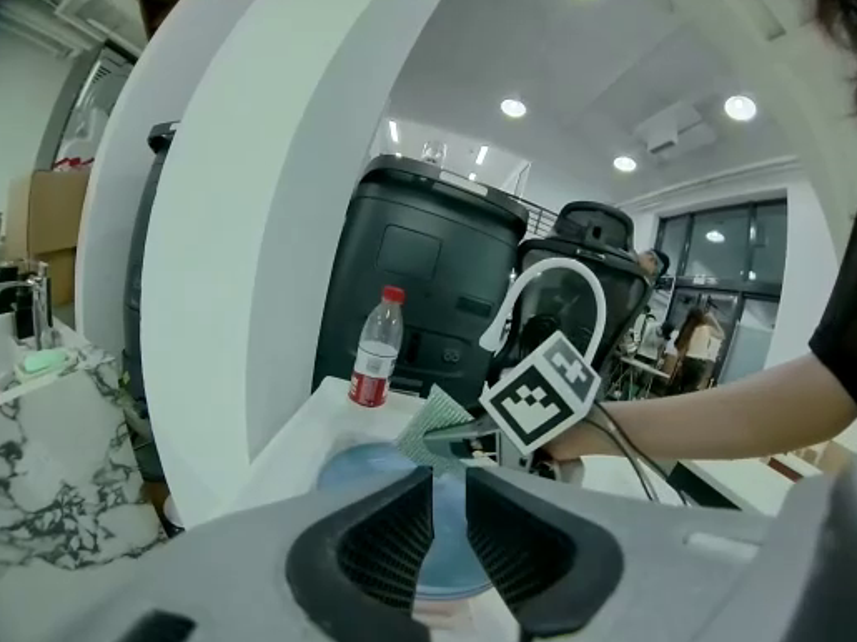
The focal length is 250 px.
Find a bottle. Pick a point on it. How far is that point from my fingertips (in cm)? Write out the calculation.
Where the fingertips would meet: at (467, 461), depth ≈ 11.0 cm
Bottle: at (381, 335), depth ≈ 37.1 cm
Forward = object depth − fingertip depth = 37.1 − 11.0 = 26.1 cm
Right of the fingertips ≈ -11.0 cm
Down from the fingertips ≈ -7.0 cm
Straight-line distance = √(forward² + right² + down²) = √(26.1² + (-11.0)² + (-7.0)²) = 29.2 cm
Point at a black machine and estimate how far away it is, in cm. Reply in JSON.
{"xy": [423, 232], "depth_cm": 63.5}
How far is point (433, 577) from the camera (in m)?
0.18
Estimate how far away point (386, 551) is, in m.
0.07
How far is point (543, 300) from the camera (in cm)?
95.4
